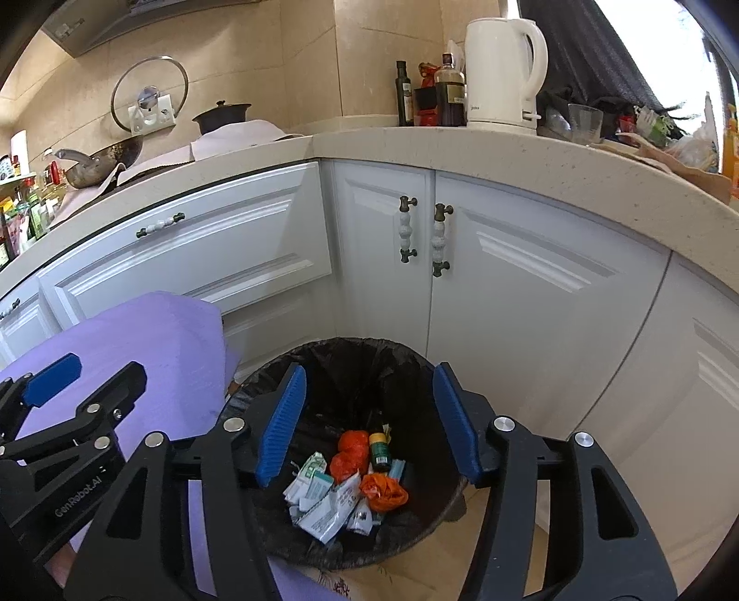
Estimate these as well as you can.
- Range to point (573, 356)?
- It's roughly 29.2 cm from the lens.
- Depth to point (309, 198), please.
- Roughly 65.8 cm.
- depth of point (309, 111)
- 85.7 cm, roughly.
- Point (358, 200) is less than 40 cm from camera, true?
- no
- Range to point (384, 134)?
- I'd say 40.8 cm.
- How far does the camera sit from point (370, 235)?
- About 61.2 cm from the camera.
